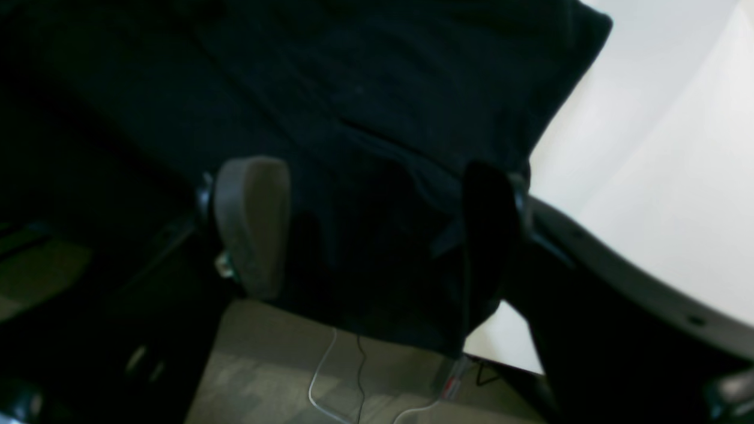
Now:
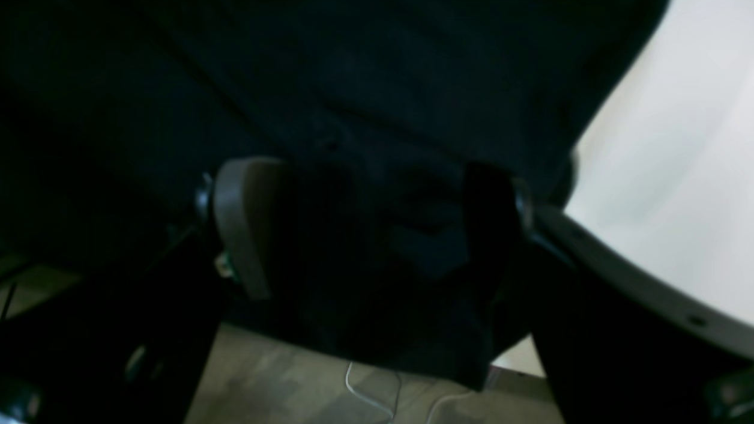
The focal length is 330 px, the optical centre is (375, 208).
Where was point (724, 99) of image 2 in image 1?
[641, 128]
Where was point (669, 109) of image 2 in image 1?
[599, 133]
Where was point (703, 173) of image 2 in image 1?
[626, 187]
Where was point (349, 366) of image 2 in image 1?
[313, 378]
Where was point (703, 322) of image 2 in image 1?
on the gripper
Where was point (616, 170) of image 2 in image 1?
[558, 180]
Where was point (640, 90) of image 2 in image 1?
[576, 117]
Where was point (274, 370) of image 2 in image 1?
[234, 384]
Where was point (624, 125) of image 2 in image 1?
[564, 144]
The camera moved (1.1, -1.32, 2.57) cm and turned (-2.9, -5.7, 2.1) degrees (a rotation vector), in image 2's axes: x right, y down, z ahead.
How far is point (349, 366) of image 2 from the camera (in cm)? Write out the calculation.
In image 1: (313, 378)
Lens distortion: small
Without the rotation = (313, 378) rotated by (2.9, 5.7, -2.1) degrees = (353, 357)
Disparity in y = 357 − 366 = -9 px, too small to triangulate
Depth by eye ≈ 103.7 cm
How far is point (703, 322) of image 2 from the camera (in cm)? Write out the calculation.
In image 1: it moves with the camera, so can't triangulate
Depth by eye ≈ 4.6 cm
